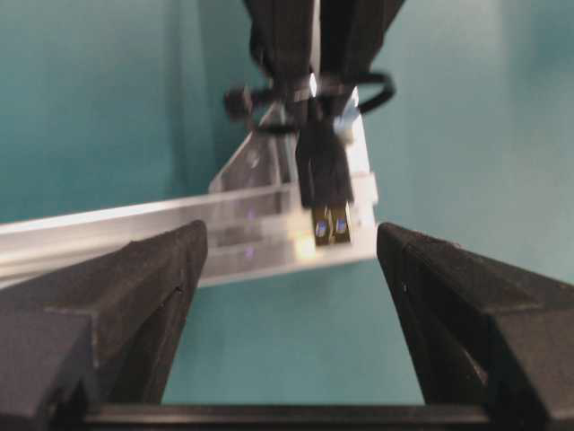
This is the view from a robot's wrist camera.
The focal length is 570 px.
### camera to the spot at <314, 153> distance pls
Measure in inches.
Maybe 6.9 inches.

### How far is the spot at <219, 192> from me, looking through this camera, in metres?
0.205 metres from the camera.

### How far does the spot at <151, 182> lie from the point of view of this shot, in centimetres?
The spot at <151, 182> sits about 22.7 centimetres away.

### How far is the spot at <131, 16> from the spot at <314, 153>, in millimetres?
Best guess: 110 millimetres.

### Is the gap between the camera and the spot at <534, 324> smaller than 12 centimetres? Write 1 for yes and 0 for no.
1

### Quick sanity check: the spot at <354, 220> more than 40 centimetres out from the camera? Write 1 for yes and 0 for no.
0

